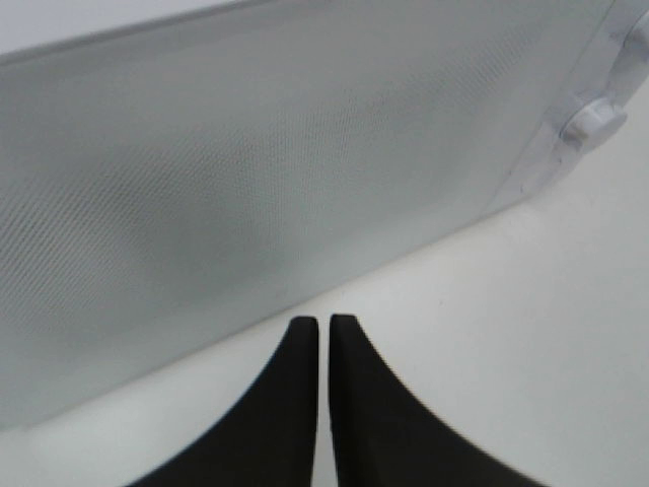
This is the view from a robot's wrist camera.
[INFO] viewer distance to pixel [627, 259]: 34.5 centimetres
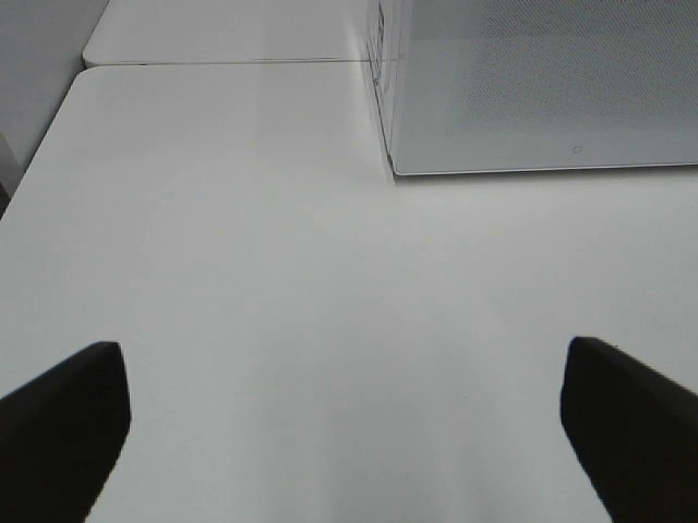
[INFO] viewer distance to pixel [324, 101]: 58.9 centimetres
